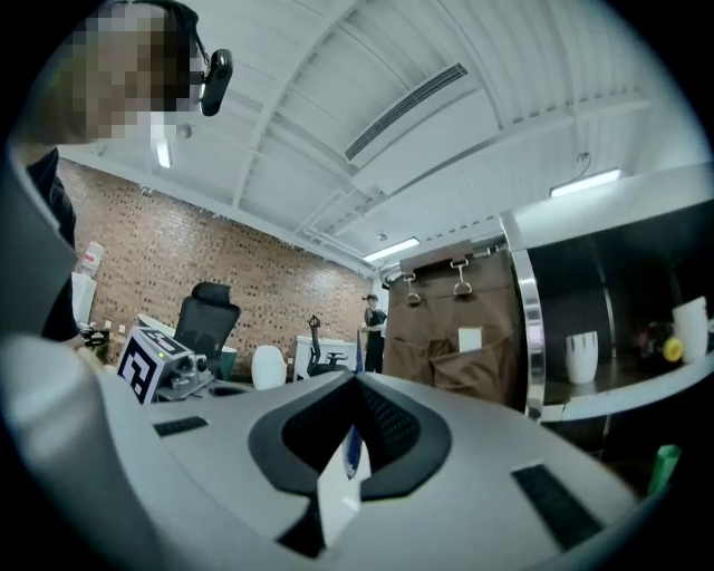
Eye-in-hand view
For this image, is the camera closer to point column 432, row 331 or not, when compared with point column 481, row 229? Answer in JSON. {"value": true}
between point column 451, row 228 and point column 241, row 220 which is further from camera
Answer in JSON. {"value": "point column 451, row 228"}
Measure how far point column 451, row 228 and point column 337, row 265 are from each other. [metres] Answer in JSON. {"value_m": 2.50}
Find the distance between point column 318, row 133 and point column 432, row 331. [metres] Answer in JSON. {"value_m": 2.36}
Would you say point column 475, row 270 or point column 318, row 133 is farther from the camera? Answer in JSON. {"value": "point column 318, row 133"}
